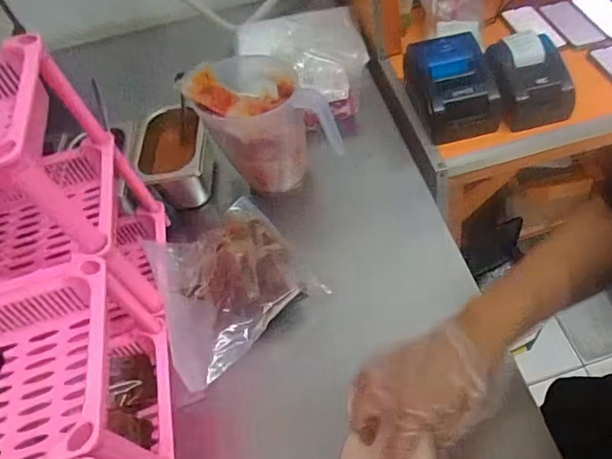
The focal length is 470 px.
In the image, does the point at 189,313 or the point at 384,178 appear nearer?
the point at 189,313

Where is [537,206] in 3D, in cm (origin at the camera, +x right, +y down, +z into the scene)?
(61.1, -6.2, 115.8)

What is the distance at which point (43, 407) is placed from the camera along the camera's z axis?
495mm

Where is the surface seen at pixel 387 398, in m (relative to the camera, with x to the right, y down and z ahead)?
(0.071, 0.143, 0.392)

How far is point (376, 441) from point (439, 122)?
0.535m

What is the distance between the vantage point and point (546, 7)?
95.3 cm

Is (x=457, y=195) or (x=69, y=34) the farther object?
(x=69, y=34)

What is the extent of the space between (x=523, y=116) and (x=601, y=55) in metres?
0.237

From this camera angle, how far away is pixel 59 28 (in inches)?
51.33

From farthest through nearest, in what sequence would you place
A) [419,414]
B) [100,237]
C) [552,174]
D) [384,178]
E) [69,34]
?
[69,34]
[552,174]
[384,178]
[100,237]
[419,414]

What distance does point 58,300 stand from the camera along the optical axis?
542 mm

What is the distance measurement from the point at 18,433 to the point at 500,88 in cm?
77.9

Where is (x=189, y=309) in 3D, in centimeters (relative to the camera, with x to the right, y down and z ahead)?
(-14.3, 10.3, 64.0)

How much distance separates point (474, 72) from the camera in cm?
76.7

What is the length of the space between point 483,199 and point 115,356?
0.636m

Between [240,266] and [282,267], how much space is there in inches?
2.39

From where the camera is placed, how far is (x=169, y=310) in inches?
24.50

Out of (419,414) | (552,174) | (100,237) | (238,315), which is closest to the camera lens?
(419,414)

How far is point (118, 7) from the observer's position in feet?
3.906

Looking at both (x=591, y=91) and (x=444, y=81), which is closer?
(x=444, y=81)

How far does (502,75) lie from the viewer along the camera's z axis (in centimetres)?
75.7

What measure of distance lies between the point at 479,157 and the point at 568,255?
41.4cm

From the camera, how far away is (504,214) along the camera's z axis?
3.813ft
